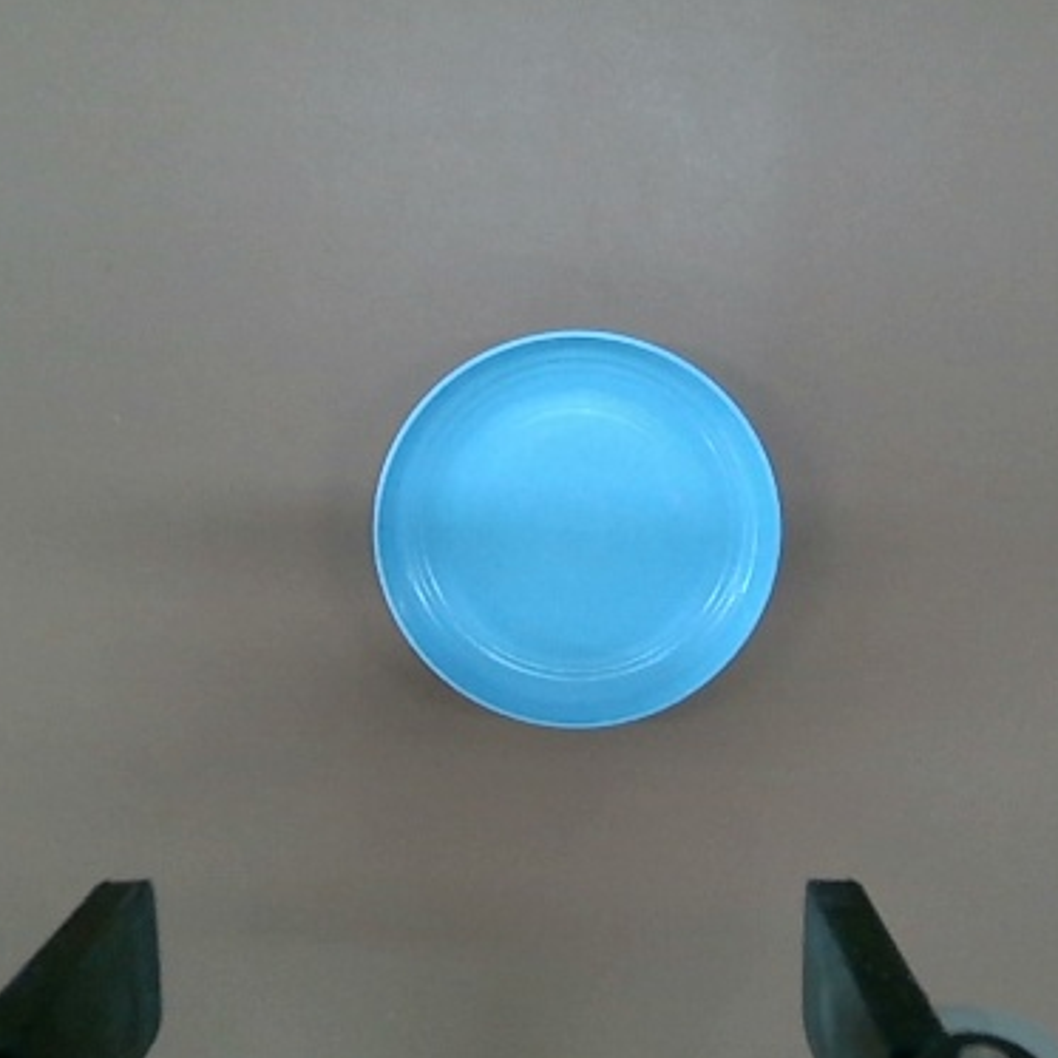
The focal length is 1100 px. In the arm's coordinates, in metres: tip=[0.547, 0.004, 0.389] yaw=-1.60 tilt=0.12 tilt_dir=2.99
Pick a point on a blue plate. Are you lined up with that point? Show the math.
Blue plate: at (580, 492)
Going straight down, the gripper lands at: (542, 454)
Error right in the picture ≈ 0.018 m
Error up in the picture ≈ -0.018 m
Picture right, in the arm's axes = (cos(yaw), sin(yaw)) = (cos(-1.60), sin(-1.60)) = (-0.029, -1.000)
Picture up, in the arm's axes = (-sin(yaw), cos(yaw)) = (1.000, -0.029)
Move = error right × picture right + error up × picture up = 0.018 × (-0.029, -1.000) + (-0.018) × (1.000, -0.029) = (-0.019, -0.017) m
New position = tip + move = (0.547, 0.004) + (-0.019, -0.017) = (0.528, -0.013) m
Distance to move = √((-0.019)² + (-0.017)²) = 0.025 m
Lined up (within 0.02 m)? 0.025 ≥ 0.02, so no
